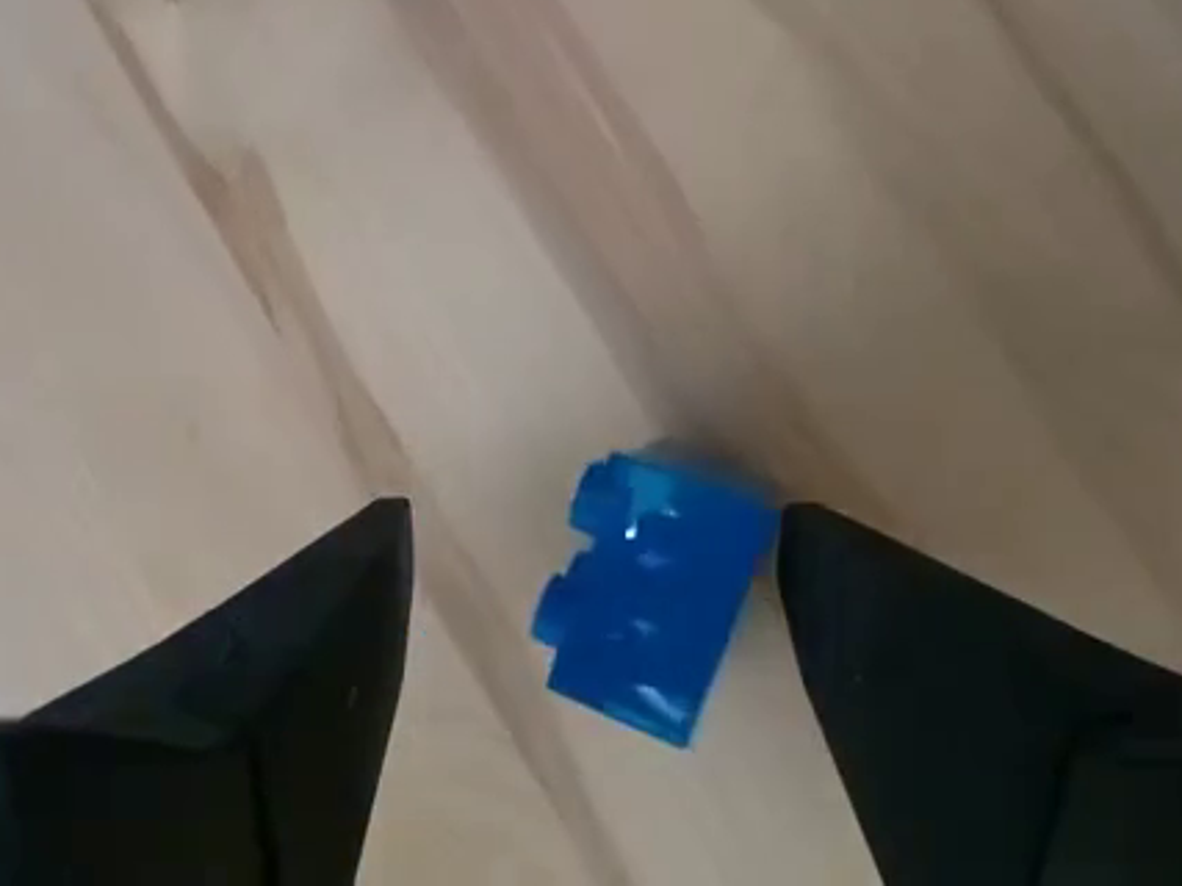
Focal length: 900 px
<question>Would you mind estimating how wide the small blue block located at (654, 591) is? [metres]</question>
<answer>Approximately 0.023 m</answer>
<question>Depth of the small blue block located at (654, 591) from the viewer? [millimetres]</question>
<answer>Approximately 117 mm</answer>
